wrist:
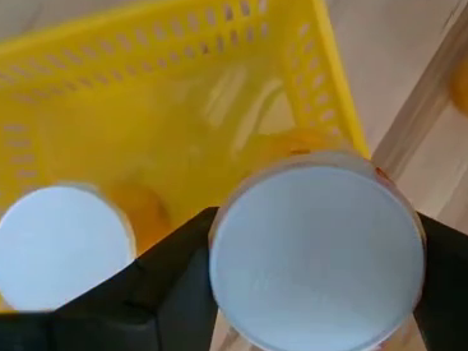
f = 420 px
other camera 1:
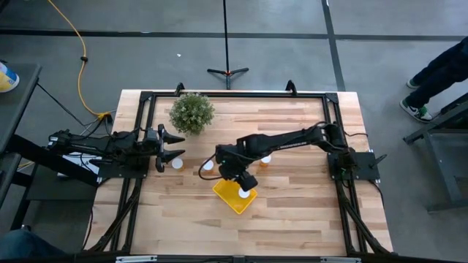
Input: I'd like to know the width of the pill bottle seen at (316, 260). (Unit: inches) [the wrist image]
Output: 1.8
